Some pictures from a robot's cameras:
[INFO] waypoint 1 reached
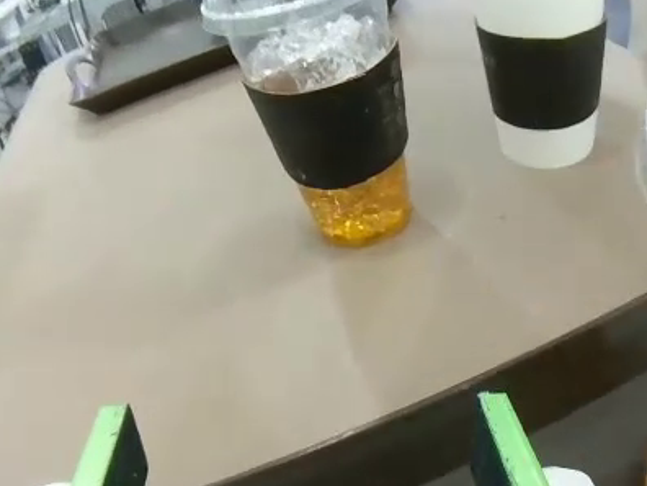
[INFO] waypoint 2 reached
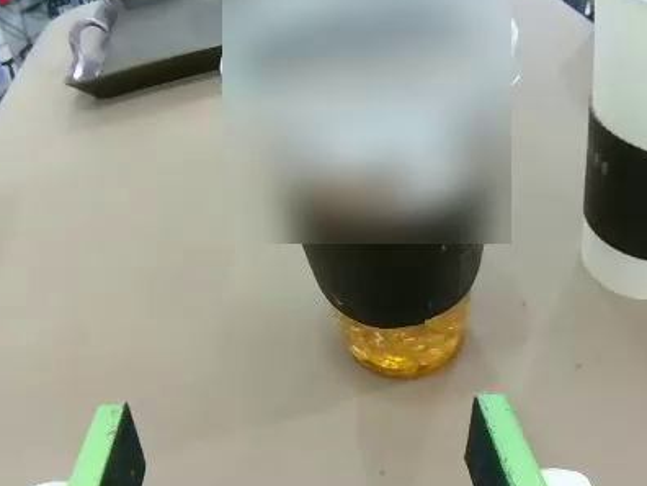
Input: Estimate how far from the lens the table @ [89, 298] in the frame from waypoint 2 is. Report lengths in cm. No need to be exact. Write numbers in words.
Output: thirty-two centimetres
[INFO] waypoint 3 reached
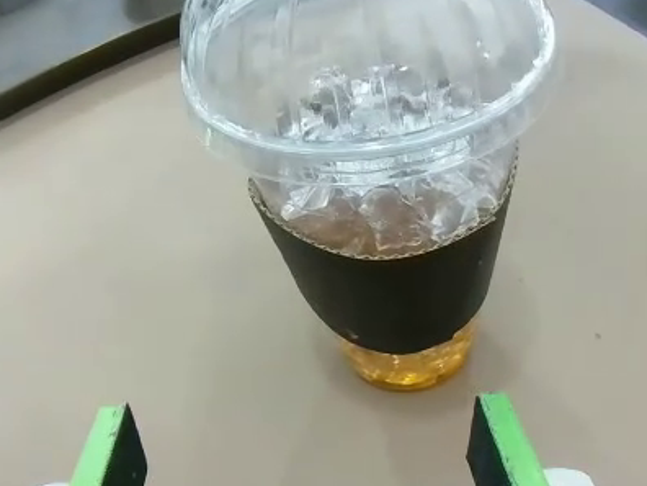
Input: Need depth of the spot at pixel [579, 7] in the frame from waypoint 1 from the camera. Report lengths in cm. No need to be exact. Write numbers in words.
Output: twenty-seven centimetres
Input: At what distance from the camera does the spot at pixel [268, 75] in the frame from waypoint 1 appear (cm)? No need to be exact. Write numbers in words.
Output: twenty-six centimetres
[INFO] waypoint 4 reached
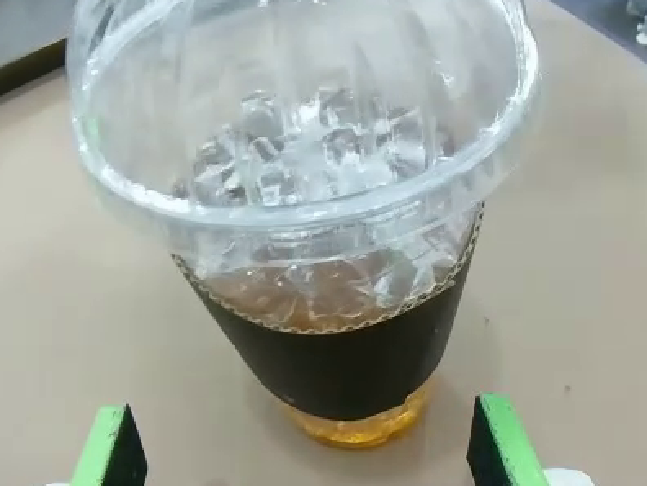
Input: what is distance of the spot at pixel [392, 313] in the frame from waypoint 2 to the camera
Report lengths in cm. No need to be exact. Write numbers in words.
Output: twenty-one centimetres
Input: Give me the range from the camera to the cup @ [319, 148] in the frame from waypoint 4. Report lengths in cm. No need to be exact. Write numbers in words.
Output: nine centimetres
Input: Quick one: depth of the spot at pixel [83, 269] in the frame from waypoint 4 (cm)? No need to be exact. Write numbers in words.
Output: twenty-eight centimetres
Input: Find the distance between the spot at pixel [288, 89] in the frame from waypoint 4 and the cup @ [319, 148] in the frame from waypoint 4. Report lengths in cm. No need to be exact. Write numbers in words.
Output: one centimetre
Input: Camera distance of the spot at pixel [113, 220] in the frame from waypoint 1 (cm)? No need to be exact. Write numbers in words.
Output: forty-two centimetres
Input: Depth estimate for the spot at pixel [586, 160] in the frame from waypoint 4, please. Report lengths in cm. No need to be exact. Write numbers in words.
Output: twenty-nine centimetres
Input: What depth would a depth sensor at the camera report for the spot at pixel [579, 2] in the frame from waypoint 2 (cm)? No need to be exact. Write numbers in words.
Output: one hundred ninety-two centimetres
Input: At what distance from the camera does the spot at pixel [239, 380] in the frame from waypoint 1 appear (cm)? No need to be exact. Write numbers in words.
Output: twenty-eight centimetres
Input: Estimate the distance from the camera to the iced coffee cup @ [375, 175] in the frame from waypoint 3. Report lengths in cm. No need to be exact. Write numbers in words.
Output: twelve centimetres
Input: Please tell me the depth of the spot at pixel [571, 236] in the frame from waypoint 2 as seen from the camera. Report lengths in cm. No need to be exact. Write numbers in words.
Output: thirty centimetres
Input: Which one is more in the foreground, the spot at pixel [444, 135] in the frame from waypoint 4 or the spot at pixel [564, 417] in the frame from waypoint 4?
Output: the spot at pixel [444, 135] in the frame from waypoint 4
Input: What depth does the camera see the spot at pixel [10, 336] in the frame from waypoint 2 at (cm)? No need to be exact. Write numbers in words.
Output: thirty-one centimetres
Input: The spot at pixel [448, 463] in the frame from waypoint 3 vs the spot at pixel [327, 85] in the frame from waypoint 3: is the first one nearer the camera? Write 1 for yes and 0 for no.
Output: 0
